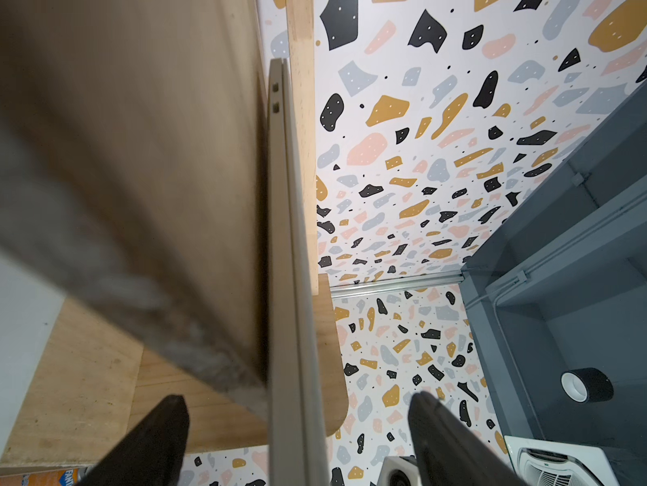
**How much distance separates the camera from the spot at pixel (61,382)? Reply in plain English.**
Roughly 217 mm from the viewpoint.

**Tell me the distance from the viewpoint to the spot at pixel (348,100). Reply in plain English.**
I'd say 343 mm.

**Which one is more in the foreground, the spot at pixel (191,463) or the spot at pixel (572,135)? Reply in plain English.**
The spot at pixel (572,135).

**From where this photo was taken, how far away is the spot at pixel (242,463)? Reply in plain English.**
It's about 631 mm away.

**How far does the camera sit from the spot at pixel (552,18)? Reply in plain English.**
321 mm, roughly.

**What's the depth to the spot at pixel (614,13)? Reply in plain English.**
Close to 332 mm.

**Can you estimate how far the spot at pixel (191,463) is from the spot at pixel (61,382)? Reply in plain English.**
Best guess: 576 mm.

